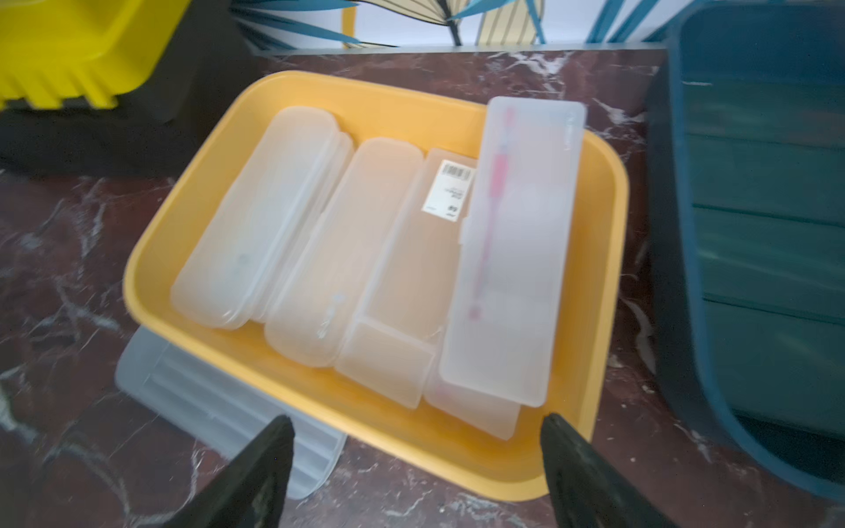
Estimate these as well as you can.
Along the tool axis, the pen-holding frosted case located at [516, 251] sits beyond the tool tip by 12 cm.
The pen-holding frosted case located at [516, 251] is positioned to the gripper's right.
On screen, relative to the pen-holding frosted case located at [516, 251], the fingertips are lower.
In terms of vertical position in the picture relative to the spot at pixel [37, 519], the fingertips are further up.
